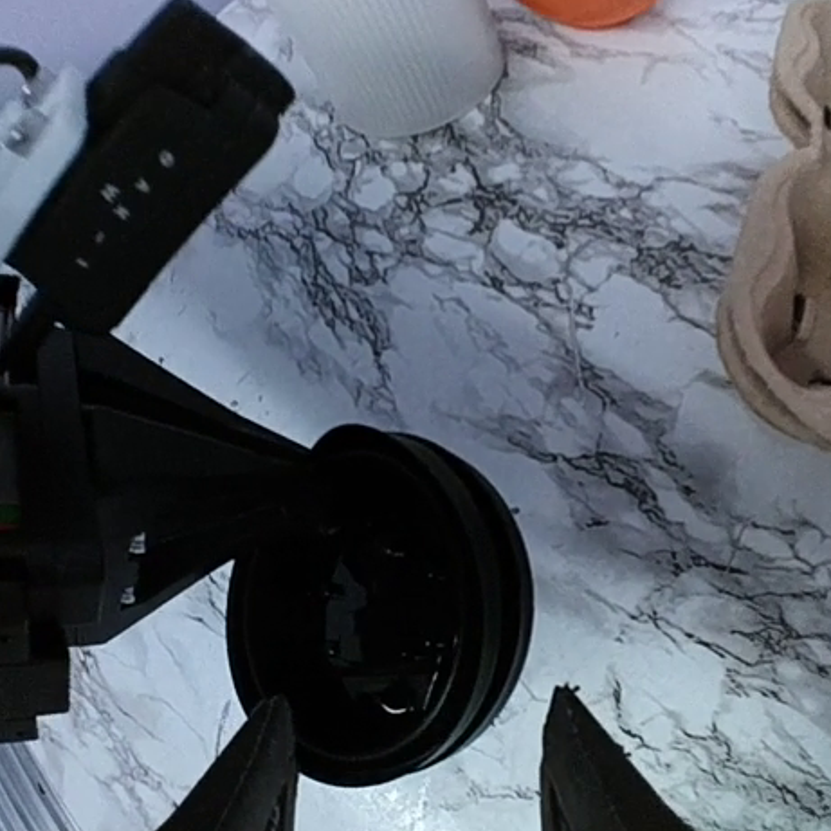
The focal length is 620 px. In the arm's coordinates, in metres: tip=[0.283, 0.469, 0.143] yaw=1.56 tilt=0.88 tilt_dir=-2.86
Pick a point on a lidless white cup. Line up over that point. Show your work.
Lidless white cup: at (402, 58)
Spot straight below the gripper: (471, 706)
Offset right in the picture ≈ -0.028 m
Offset up in the picture ≈ 0.268 m
Picture right, in the arm's axes = (cos(yaw), sin(yaw)) = (cos(1.56), sin(1.56)) = (0.011, 1.000)
Picture up, in the arm's axes = (-sin(yaw), cos(yaw)) = (-1.000, 0.011)
Move = offset right × picture right + offset up × picture up = -0.028 × (0.011, 1.000) + 0.268 × (-1.000, 0.011) = (-0.268, -0.025) m
New position = tip + move = (0.283, 0.469) + (-0.268, -0.025) = (0.015, 0.444) m
Distance to move = √((-0.268)² + (-0.025)²) = 0.269 m
Lined up to begin with (within 0.02 m)? 0.269 ≥ 0.02, so no
